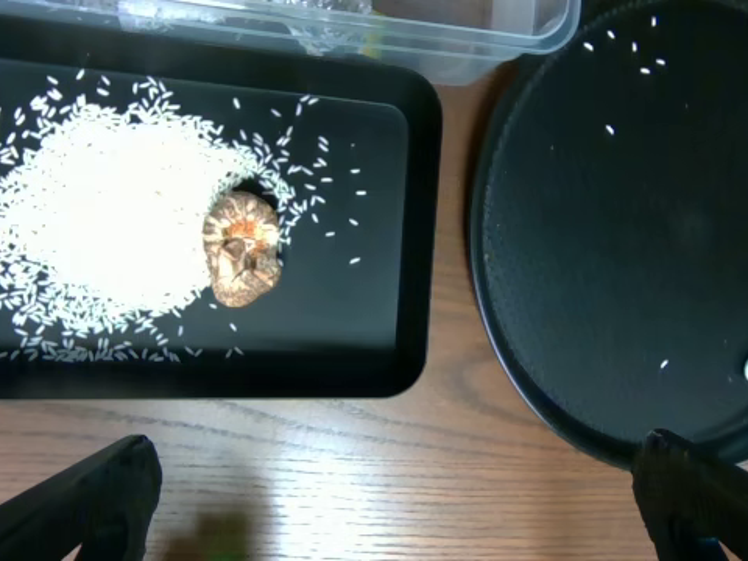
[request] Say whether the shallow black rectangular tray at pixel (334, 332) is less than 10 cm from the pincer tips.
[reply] no
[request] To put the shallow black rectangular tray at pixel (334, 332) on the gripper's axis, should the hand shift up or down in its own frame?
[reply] down
